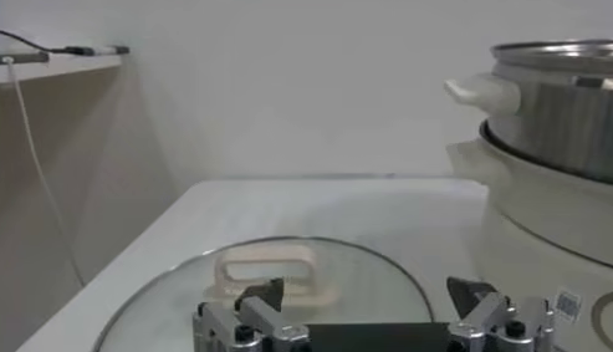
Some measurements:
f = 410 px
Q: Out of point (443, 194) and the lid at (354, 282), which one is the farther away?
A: point (443, 194)
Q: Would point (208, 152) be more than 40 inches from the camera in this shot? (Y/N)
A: N
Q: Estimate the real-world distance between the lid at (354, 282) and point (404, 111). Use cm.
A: 33.1 centimetres
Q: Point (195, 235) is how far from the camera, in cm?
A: 52.8 centimetres
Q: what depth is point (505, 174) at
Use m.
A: 0.300 metres
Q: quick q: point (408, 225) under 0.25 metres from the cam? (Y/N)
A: N
